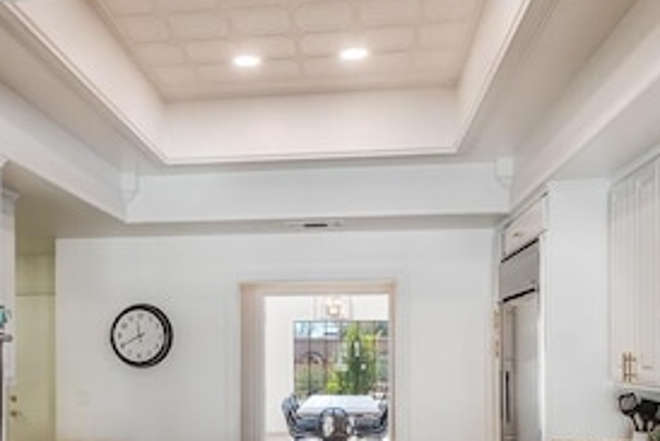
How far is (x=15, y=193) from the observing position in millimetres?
3855

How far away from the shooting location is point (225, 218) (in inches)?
189

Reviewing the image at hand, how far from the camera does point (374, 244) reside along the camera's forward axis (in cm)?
534

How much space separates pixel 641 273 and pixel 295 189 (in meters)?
2.14

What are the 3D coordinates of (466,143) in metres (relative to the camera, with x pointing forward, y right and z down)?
(4.15, 0.70, -0.38)

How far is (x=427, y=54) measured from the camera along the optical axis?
389 cm

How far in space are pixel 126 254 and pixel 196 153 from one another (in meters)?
1.34

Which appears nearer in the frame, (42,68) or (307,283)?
(42,68)

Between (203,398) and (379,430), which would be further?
(379,430)

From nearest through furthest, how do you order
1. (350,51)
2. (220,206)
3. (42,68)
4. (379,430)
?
(42,68) < (350,51) < (220,206) < (379,430)

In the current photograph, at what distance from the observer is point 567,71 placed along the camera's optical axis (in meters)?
3.32

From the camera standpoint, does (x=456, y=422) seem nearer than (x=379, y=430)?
Yes

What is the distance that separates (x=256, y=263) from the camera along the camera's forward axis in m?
5.36

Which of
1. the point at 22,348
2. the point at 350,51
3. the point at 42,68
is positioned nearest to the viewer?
the point at 42,68

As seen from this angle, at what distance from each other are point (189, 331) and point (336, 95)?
204 centimetres

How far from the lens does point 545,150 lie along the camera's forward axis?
3.84 metres

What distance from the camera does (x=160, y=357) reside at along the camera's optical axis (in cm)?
528

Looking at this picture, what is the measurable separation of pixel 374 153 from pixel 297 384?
8841 mm

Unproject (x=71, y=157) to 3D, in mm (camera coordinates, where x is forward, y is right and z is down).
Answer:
(3935, -1385, -326)

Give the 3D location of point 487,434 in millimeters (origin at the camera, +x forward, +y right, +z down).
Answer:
(5135, 1074, 1488)

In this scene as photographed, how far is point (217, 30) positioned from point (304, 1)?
47cm

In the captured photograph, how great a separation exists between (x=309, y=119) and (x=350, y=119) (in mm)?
238

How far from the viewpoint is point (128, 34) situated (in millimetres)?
3491
